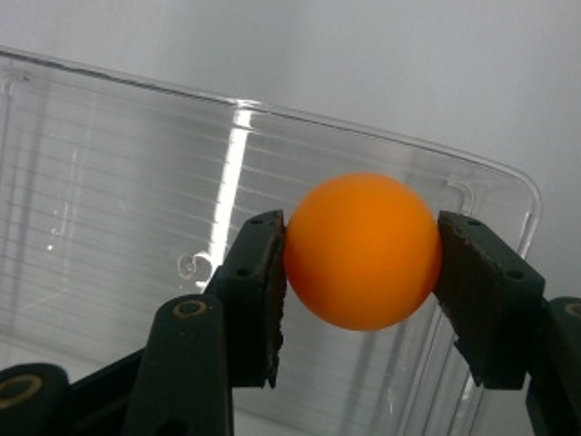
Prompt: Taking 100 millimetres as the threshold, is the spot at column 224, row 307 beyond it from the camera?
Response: No.

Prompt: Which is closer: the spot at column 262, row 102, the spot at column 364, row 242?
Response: spot at column 364, row 242

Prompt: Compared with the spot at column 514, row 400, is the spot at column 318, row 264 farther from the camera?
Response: No.

